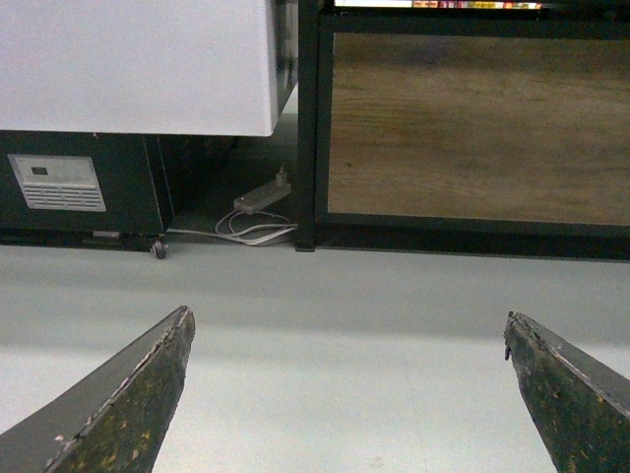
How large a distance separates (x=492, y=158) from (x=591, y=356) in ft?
2.972

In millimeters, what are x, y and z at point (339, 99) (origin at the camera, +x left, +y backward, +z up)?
(-53, -851, 307)

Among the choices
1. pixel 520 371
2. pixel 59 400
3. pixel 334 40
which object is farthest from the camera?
pixel 334 40

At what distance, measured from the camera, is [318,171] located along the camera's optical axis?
0.933m

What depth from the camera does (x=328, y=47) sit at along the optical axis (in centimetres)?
80.1

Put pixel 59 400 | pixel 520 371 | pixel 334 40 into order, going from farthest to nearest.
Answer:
pixel 334 40, pixel 520 371, pixel 59 400

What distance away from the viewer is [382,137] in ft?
2.915

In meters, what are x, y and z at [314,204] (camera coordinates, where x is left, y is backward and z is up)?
(0.000, -0.981, 0.090)

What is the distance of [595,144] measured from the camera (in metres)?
0.873

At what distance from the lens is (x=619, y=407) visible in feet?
0.219

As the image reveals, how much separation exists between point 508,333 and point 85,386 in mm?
95

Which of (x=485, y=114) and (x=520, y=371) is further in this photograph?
(x=485, y=114)

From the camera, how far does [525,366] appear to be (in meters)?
0.090

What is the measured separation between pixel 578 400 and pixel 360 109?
851 mm

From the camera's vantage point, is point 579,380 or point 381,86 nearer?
point 579,380

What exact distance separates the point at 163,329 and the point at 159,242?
38.16 inches

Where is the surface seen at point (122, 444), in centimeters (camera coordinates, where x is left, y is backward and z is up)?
(3.5, -7.1, -3.7)

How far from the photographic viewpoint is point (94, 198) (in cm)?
95.6

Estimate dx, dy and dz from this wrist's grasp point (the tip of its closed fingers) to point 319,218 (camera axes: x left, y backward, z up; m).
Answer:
(-0.003, -0.900, 0.078)

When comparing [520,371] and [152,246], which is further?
[152,246]

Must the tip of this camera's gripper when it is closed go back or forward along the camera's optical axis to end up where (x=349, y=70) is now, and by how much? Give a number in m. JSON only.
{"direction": "forward", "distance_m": 0.726}

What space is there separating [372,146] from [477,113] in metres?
0.235

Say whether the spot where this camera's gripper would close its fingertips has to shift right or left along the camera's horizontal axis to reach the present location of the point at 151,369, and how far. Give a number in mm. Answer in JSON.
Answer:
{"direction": "left", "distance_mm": 42}

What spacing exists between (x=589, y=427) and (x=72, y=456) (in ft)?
0.294

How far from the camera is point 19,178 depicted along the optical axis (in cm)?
94.0

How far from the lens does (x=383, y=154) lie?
893 millimetres

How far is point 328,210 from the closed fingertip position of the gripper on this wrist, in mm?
892
